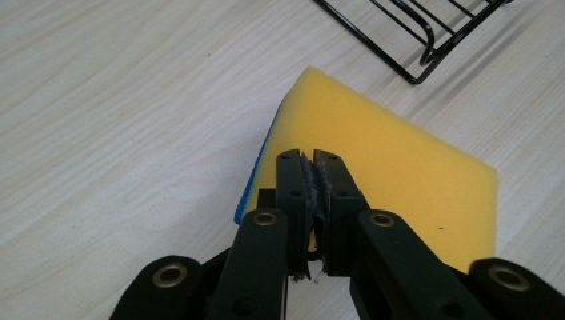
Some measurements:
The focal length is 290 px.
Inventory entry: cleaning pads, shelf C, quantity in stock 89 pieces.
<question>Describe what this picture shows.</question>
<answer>A black gripper is positioned over a yellow sponge with a blue side, on a pale wood-grain surface with part of a black wire object at the top.</answer>
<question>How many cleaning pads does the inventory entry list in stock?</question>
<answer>89 pieces</answer>
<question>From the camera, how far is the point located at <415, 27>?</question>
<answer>209 millimeters</answer>
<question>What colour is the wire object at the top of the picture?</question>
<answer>Black</answer>
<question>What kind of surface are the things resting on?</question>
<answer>They are on a pale surface with a wood-grain pattern.</answer>
